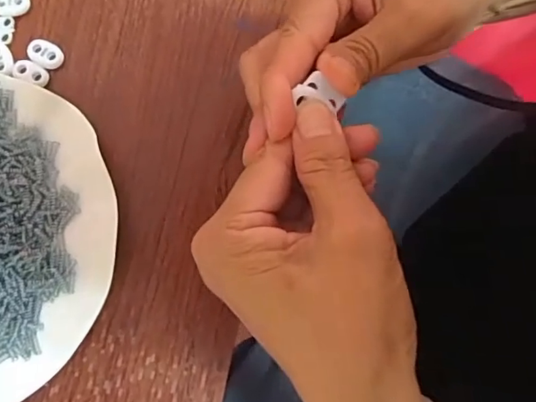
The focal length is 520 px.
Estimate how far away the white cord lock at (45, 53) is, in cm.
31.6
